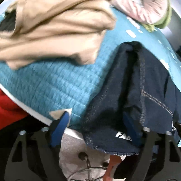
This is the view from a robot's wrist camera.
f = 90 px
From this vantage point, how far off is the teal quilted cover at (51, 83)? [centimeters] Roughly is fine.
Around 12 cm.
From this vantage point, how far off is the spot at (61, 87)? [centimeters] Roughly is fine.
I'd say 13 cm.
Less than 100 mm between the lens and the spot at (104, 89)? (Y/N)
N
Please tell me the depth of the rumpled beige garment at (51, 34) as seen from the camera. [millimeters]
Somewhere near 83 mm.
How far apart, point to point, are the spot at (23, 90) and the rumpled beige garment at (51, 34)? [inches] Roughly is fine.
About 4 in, straight-line.
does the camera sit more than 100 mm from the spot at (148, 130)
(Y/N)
N
